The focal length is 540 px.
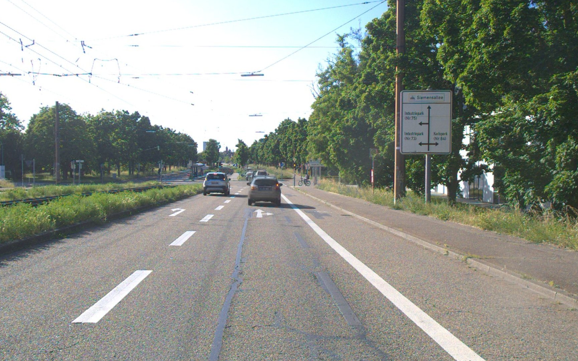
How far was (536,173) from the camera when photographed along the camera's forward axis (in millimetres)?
17497

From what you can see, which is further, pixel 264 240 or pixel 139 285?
pixel 264 240

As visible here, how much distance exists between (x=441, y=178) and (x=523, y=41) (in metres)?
9.43

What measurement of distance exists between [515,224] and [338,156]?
25329 millimetres

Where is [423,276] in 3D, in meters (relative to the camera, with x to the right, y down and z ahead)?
(2.05, 1.39, 8.25)

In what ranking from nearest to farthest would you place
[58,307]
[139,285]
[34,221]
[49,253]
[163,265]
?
[58,307]
[139,285]
[163,265]
[49,253]
[34,221]

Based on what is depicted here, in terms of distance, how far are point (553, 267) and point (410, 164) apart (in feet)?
76.6

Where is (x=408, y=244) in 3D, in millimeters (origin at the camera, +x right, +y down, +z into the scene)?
(2707, 1386, 12225)

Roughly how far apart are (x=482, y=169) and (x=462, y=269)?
20240 millimetres

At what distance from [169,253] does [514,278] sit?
595cm

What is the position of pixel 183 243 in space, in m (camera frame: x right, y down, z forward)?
(-2.28, 1.30, 11.60)

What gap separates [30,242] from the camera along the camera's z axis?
35.8 ft

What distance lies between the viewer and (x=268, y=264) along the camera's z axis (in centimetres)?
896

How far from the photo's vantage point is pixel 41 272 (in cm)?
792

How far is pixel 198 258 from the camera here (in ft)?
31.2

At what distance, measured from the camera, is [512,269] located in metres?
8.57

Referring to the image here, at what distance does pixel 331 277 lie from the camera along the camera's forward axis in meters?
7.98

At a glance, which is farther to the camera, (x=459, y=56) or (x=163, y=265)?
(x=459, y=56)

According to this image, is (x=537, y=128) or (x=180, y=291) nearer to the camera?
(x=180, y=291)

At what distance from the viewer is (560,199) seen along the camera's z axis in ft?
54.0

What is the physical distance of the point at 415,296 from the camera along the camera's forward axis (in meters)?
6.80

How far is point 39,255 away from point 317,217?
1128 cm

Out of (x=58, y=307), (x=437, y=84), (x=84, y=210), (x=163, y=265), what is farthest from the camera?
(x=437, y=84)
